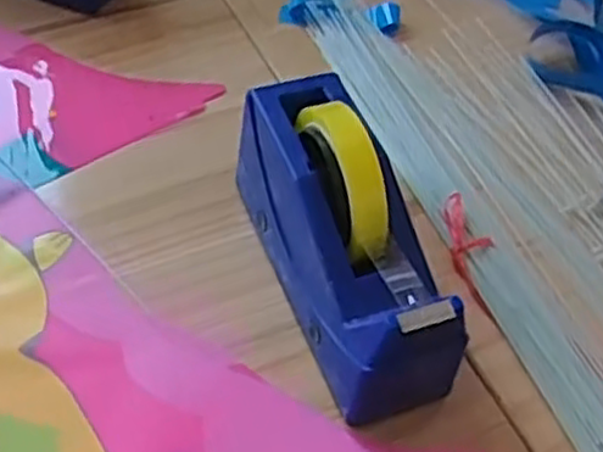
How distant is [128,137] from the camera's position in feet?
2.078

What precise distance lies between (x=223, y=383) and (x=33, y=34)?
0.352m

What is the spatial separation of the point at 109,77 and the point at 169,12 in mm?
105

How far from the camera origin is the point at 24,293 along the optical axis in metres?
0.541

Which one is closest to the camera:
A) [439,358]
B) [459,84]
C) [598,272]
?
[439,358]

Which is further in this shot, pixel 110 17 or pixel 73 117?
pixel 110 17

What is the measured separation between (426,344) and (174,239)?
0.208 metres

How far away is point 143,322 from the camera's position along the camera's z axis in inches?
21.19

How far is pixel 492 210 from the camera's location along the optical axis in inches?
24.30

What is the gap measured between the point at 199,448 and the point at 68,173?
22.9 cm

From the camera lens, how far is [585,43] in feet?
2.387

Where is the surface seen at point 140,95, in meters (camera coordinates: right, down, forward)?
(-0.125, -0.102, 0.659)

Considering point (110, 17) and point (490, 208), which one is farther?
point (110, 17)

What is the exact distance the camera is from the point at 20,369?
508mm

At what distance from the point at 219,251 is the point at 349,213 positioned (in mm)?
126

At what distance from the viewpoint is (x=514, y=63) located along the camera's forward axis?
0.714 metres

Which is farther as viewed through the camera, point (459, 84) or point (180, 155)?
point (459, 84)

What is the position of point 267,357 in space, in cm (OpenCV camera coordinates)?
(-2.1, 8.2, 53.1)

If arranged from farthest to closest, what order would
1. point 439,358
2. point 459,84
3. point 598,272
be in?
point 459,84, point 598,272, point 439,358

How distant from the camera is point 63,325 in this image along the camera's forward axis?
530 millimetres

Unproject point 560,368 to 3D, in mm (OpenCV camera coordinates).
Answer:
(161, 88, 537)

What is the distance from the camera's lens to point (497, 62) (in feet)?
2.356

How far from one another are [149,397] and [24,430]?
0.073m
